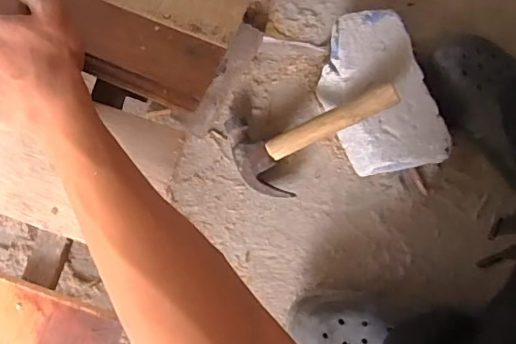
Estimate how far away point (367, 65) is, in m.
0.60
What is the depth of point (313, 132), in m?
0.59
